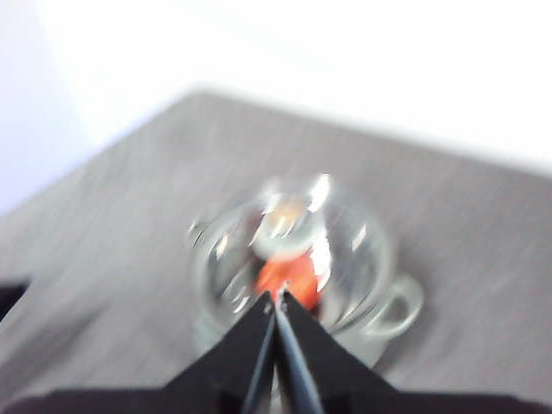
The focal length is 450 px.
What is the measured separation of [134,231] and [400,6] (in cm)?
58.7

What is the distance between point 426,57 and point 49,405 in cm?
84.4

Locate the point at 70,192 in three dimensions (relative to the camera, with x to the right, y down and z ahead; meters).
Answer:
(-0.397, -0.028, 0.882)

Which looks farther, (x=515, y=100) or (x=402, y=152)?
(x=402, y=152)

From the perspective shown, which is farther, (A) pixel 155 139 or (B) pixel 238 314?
(A) pixel 155 139

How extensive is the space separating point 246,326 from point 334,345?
0.02 metres

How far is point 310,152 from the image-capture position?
89.8cm

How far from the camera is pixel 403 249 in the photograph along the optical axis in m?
0.69

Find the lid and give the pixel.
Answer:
(350,242)

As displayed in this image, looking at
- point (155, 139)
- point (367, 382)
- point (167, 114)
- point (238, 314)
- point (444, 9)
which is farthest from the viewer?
point (167, 114)

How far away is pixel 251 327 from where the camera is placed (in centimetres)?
10.3

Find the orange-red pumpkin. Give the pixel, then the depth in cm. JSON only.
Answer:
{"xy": [289, 276], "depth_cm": 53.4}

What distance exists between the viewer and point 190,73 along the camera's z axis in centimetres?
114.3

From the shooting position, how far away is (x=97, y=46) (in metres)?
1.14

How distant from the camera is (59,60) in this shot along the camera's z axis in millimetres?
1040

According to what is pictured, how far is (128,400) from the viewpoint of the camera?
5.5 centimetres

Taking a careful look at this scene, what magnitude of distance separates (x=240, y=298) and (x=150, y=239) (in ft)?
0.77

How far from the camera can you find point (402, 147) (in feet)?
2.87

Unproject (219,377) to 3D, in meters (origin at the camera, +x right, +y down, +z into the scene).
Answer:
(-0.010, 0.031, 0.082)

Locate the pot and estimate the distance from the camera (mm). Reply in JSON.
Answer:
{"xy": [400, 312], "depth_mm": 488}
